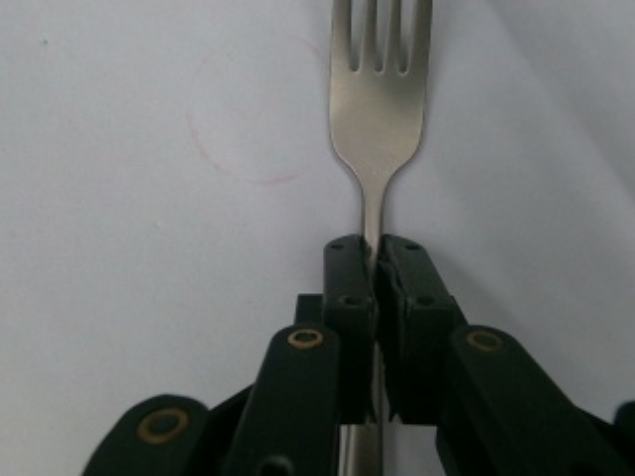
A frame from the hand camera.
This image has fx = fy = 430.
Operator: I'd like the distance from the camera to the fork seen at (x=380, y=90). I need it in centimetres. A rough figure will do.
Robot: Roughly 11cm from the viewpoint.
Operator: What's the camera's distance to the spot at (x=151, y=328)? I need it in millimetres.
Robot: Close to 112mm.
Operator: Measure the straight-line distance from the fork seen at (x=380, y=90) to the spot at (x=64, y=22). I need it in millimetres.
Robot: Approximately 84mm.
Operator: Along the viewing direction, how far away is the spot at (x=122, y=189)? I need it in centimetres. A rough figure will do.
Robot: Maybe 11cm.
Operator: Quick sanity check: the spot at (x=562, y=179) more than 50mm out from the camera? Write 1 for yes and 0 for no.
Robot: 1
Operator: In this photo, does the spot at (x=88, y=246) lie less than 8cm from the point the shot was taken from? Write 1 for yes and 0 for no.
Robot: 0
